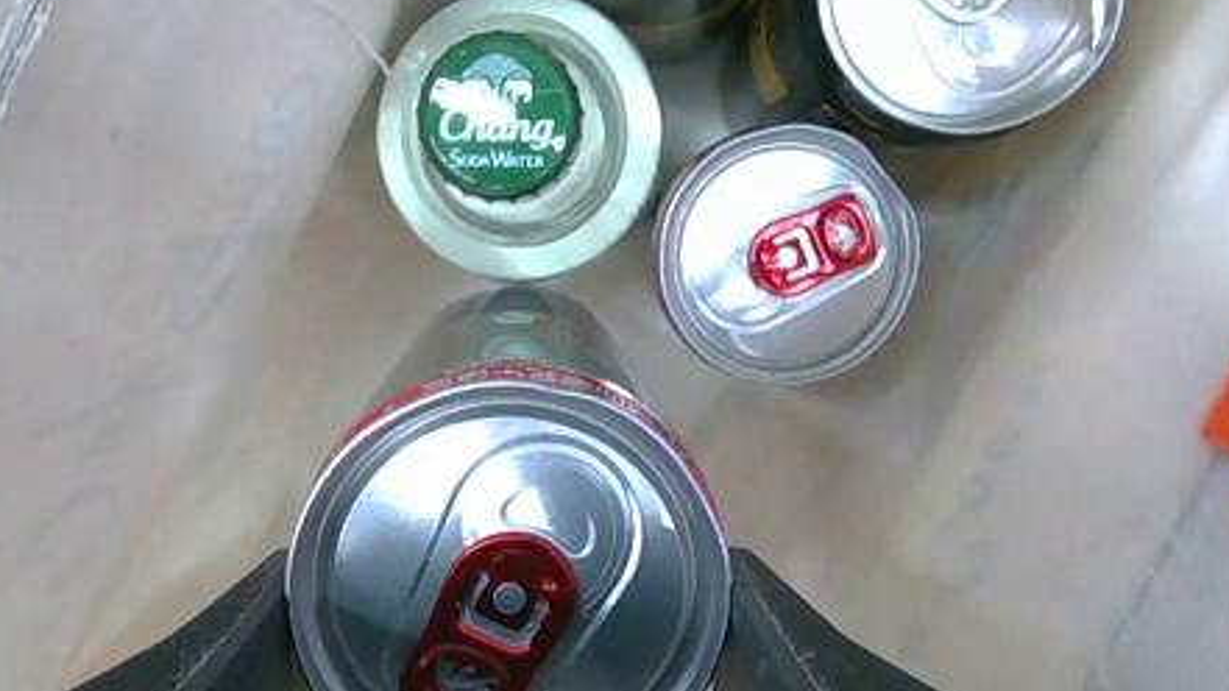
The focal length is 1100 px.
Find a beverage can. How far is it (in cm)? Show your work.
Location: (511, 564)
Edges: (314, 689), (679, 443)
Size in the image = √((679 - 314)² + (689 - 443)²) = 440 px
Physical size ≈ 5.1 cm
Depth = focal length · physical size / size in the image = 1100 · 5.1 / 440 = 12.8 cm
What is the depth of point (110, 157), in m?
0.154
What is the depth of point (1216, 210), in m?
0.148
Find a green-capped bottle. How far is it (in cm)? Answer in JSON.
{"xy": [516, 115], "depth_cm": 17.9}
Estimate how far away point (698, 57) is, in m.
0.325
